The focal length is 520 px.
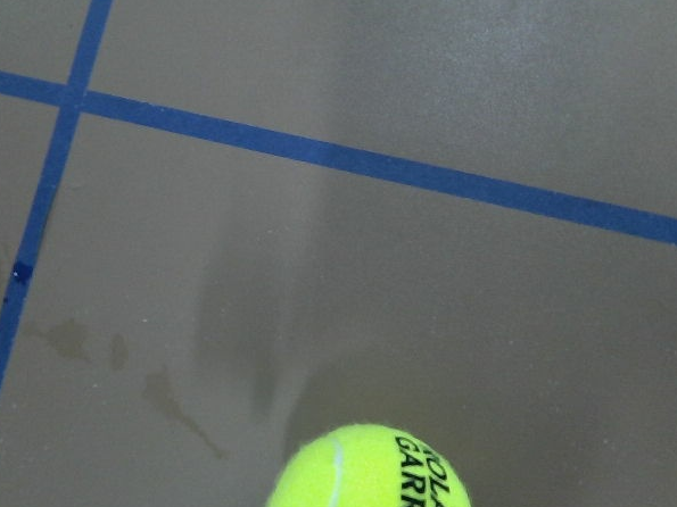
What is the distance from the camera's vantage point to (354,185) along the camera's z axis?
0.216 meters

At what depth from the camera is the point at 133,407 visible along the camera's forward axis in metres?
0.218

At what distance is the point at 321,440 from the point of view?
17.5 cm

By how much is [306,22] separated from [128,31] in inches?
3.14

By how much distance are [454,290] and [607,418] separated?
2.94 inches

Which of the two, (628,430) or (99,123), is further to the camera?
(99,123)

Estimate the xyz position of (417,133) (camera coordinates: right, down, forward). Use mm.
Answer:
(32, -49, 215)

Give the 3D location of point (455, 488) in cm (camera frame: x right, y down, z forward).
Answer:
(3.7, 7.4, 16.4)

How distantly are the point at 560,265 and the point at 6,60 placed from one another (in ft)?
0.841

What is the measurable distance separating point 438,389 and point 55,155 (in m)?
0.193

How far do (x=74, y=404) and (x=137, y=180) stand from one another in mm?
99

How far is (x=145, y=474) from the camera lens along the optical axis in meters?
0.216

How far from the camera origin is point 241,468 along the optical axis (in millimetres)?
212

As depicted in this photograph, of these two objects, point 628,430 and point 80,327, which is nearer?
point 628,430

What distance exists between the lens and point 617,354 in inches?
7.97

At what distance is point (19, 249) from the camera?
0.228m

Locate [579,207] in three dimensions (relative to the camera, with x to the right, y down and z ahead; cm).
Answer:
(9.4, -1.8, 20.7)

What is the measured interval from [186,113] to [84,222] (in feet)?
0.212

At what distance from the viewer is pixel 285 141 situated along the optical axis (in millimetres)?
220

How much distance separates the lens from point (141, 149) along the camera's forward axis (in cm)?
22.6
